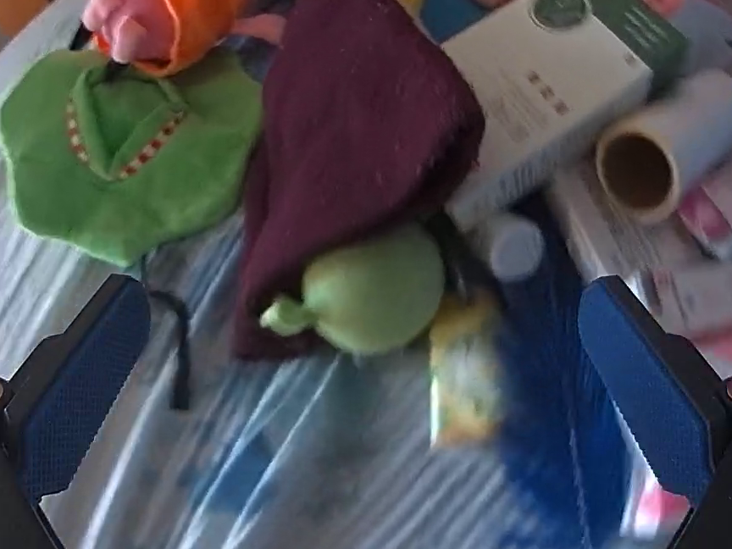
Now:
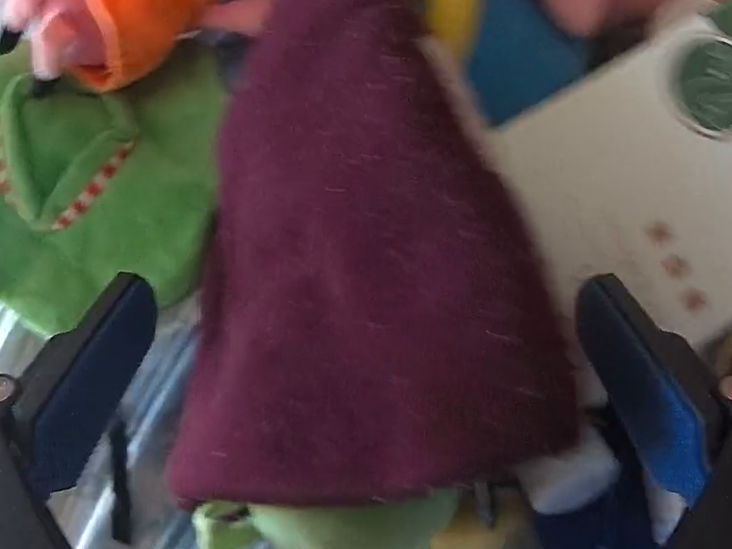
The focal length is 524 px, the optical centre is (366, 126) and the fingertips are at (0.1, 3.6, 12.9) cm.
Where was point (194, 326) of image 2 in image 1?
[239, 228]
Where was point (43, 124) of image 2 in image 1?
[112, 99]
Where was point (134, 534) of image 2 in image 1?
[192, 399]
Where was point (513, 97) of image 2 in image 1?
[446, 31]
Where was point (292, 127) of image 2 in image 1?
[322, 52]
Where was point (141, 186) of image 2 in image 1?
[194, 139]
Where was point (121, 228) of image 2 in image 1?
[178, 171]
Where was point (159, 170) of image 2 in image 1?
[207, 129]
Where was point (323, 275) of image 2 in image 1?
[348, 120]
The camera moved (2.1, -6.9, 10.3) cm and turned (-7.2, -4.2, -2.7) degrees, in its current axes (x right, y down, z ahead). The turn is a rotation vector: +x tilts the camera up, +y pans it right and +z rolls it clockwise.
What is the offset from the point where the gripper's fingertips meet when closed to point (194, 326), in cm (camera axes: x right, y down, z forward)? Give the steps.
Match in image 1: (239, 228)
Lens distortion: too large to triangulate
Depth by eye: about 21.5 cm
Right of the camera: about -7.8 cm
Down from the camera: about 9.0 cm
From the fingertips = (right, down, depth) - fingertips = (-7.8, 9.0, 21.5) - (0.1, 3.6, 12.9) = (-7.9, 5.4, 8.6) cm
If I closed now, would that point be between the fingertips? no
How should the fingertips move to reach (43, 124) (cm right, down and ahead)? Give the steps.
Match in image 1: (112, 99)
Lens distortion: too large to triangulate
Depth by eye: about 24.6 cm
Right of the camera: about -17.6 cm
Down from the camera: about -0.1 cm
From the fingertips = (right, down, depth) - fingertips = (-17.6, -0.1, 24.6) - (0.1, 3.6, 12.9) = (-17.7, -3.7, 11.7) cm
If I closed now, would that point be between the fingertips? no
